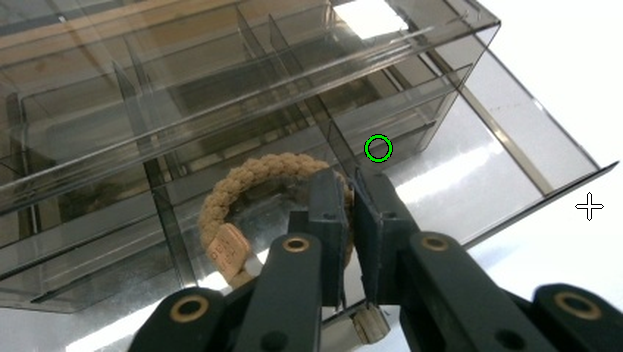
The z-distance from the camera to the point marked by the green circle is 18.7 cm.
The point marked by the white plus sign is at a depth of 21.2 cm.
